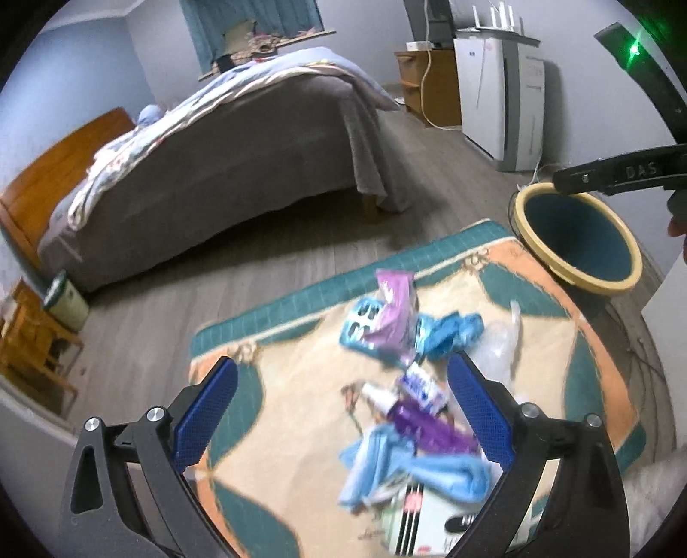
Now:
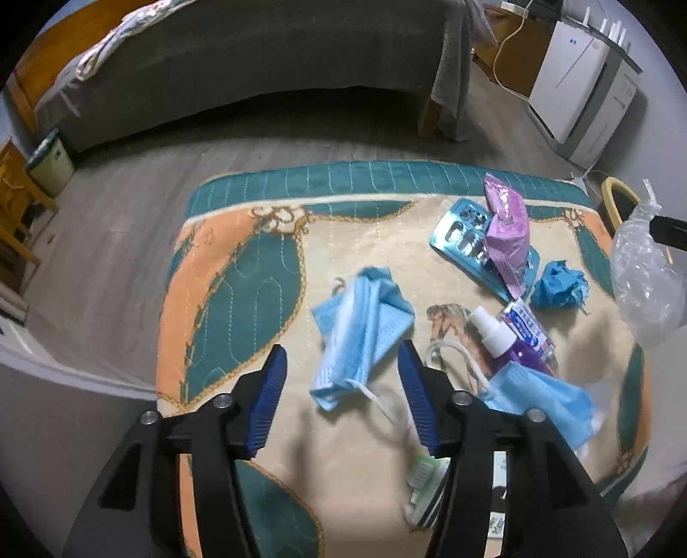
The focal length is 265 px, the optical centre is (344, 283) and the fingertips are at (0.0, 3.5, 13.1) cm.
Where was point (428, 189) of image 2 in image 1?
[333, 302]
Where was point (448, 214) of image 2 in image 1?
[349, 316]
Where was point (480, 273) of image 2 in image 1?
[378, 353]
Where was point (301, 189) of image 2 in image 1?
[253, 328]
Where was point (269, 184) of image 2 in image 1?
[233, 329]
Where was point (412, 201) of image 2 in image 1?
[323, 316]
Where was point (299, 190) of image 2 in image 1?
[252, 329]
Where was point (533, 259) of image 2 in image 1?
[425, 324]
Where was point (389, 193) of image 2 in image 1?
[306, 316]
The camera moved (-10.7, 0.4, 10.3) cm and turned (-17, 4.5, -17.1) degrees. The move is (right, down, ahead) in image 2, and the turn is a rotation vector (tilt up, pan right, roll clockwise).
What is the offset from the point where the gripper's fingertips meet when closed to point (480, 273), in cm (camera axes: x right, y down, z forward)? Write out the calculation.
In image 1: (378, 353)
Lens distortion: too large to triangulate
Depth: about 19.1 cm
Right of the camera: about 10.9 cm
Down from the camera: about -0.8 cm
Offset = (right, down, depth) - fingertips = (10.9, -0.8, 19.1) - (0.0, 3.5, 13.1) = (10.9, -4.3, 6.0) cm
Is that point where the fingertips would close? no
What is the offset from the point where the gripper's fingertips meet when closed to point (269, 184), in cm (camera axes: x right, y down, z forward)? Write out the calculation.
In image 1: (233, 329)
Lens distortion: too large to triangulate
Depth: about 21.9 cm
Right of the camera: about -6.7 cm
Down from the camera: about -8.9 cm
Offset = (right, down, depth) - fingertips = (-6.7, -8.9, 21.9) - (0.0, 3.5, 13.1) = (-6.7, -12.4, 8.8) cm
Is that point where the fingertips would close? no
